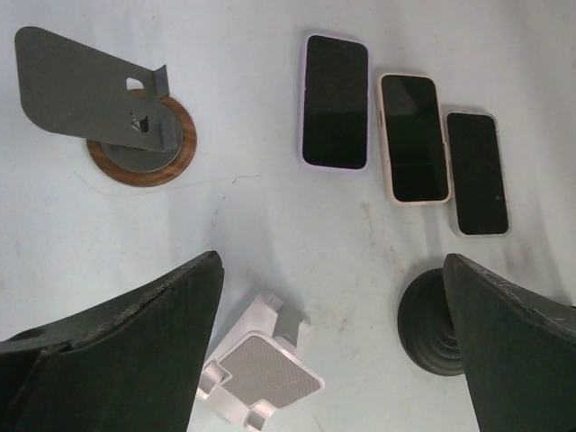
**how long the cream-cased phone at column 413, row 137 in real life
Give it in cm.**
15 cm.

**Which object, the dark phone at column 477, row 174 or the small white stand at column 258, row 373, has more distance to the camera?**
The dark phone.

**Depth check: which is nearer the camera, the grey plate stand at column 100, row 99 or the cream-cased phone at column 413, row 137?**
The grey plate stand.

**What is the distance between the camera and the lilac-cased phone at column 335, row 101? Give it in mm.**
410 mm.

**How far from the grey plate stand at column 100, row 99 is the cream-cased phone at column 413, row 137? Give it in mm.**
299 mm.

